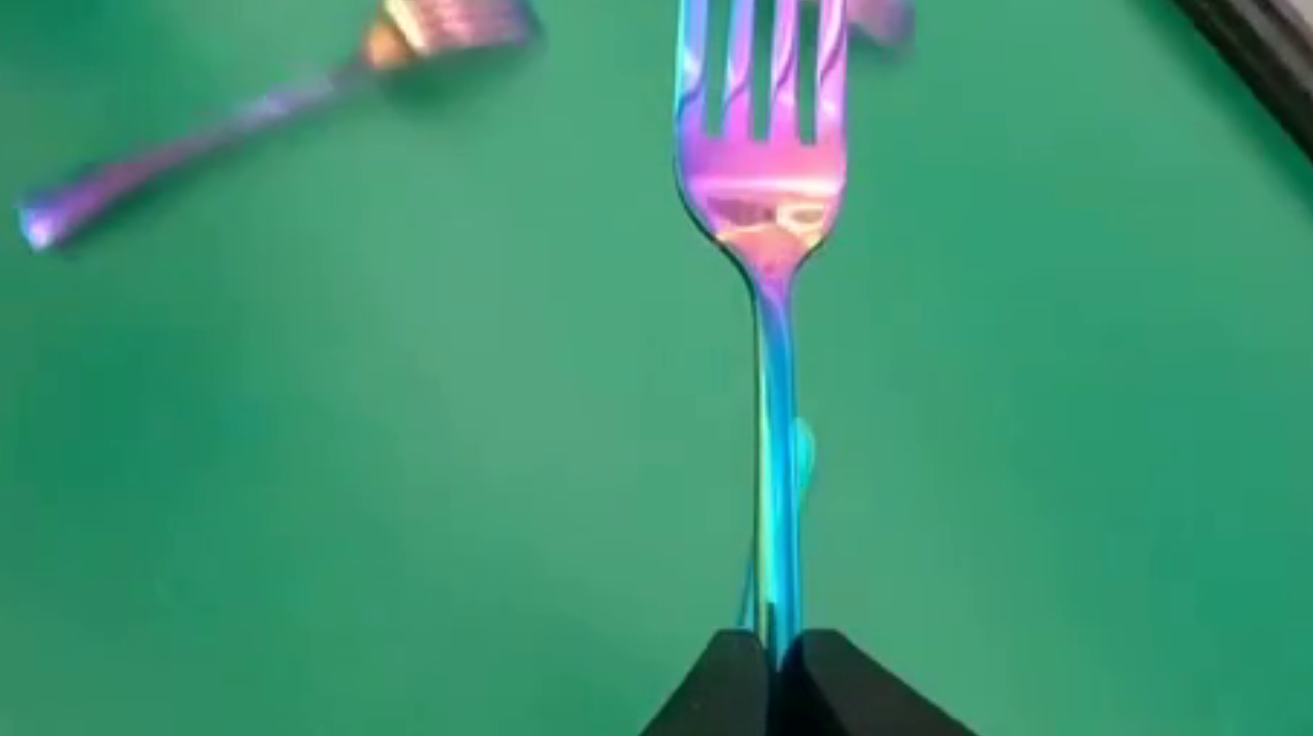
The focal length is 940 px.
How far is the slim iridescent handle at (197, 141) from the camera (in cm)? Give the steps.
True size ≈ 13.4 cm
Opposite edges: (21, 230), (358, 61)
Size in pixels = √((358 − 21)² + (230 − 61)²) = 377 px
Distance from the camera = focal length × true size ÷ size in pixels = 940 × 13.4 ÷ 377 = 33.4 cm
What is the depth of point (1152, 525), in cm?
34.1
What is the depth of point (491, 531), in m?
0.32
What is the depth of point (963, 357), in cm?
34.7
